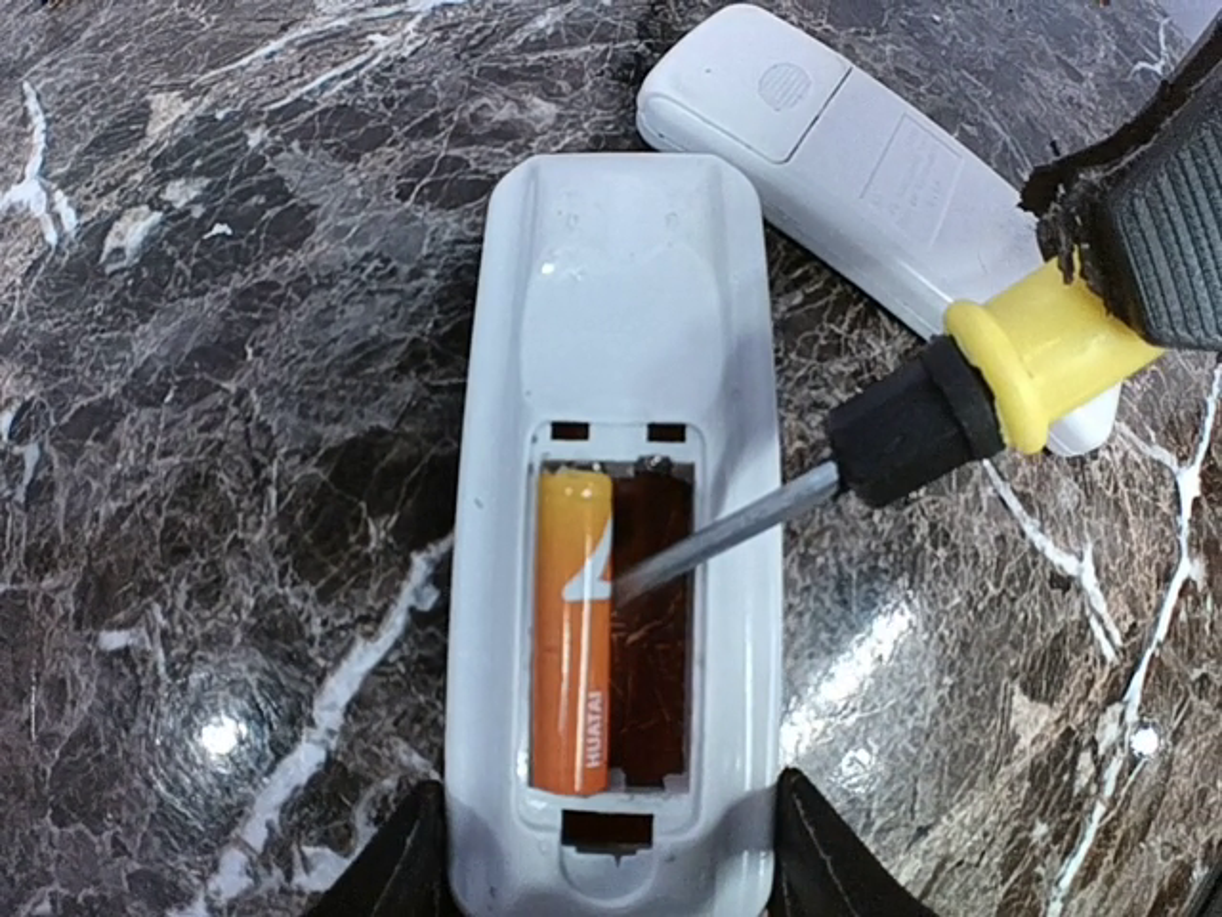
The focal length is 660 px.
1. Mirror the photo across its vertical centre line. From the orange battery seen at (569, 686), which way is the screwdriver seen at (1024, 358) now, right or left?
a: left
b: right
a
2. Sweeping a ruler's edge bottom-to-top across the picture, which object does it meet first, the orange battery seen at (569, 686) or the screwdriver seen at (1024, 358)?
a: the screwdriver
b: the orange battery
b
